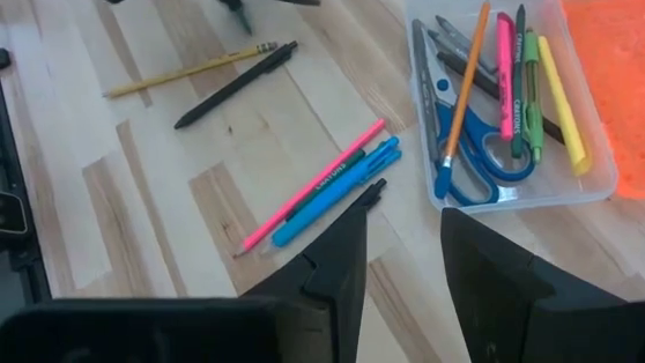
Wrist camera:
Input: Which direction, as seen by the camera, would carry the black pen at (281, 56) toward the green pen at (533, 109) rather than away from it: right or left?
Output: Right
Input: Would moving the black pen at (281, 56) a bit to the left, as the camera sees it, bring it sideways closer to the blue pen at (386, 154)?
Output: No
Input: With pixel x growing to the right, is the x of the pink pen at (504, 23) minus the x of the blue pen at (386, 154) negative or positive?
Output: Positive
